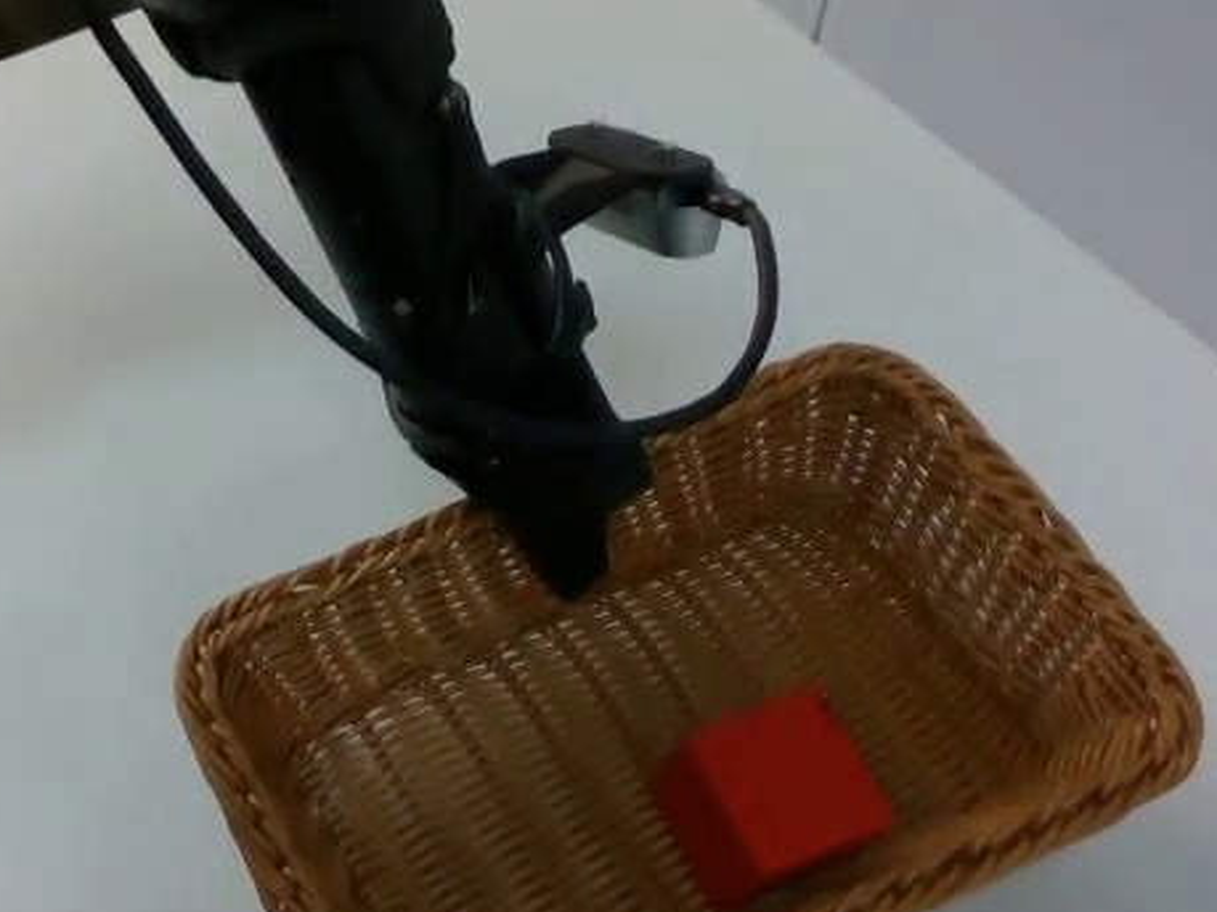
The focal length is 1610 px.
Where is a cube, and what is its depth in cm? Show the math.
Position in the image: (772, 791)
Endpoints: (676, 839), (856, 748)
Size in the image = sqrt((856 - 676)**2 + (839 - 748)**2) = 202 px
Physical size ~ 6.7 cm
Distance = focal length * physical size / size in the image = 1610 * 6.7 / 202 = 53.4 cm
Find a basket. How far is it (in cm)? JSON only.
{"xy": [218, 717], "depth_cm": 50.9}
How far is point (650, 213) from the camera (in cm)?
50.3
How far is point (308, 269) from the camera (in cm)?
72.5
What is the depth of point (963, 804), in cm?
55.5
